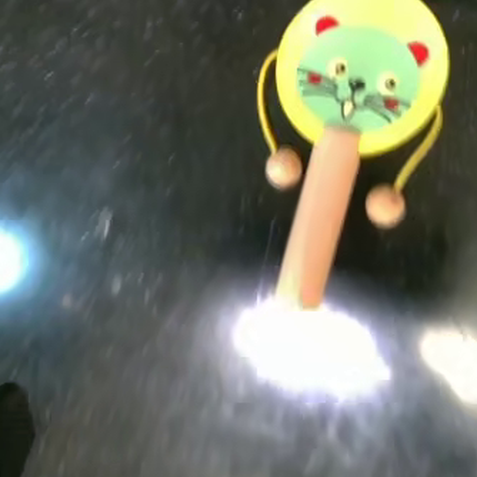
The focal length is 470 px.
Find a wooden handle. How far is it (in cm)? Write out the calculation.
Pixel: (324, 192)
Edge pixels: (296, 303), (343, 130)
Span in pixels = sqrt((343 - 296)**2 + (303 - 130)**2) = 179 px
True span ~ 5.3 cm
Depth = focal length * true span / span in pixels = 470 * 5.3 / 179 = 13.9 cm
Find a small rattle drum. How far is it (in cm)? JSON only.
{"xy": [360, 57], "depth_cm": 13.0}
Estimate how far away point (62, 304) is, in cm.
17.3
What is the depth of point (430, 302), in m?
0.150
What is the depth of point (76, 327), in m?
0.173
